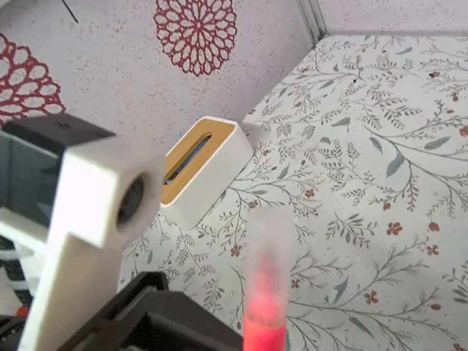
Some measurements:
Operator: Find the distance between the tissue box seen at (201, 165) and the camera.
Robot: About 52.8 cm
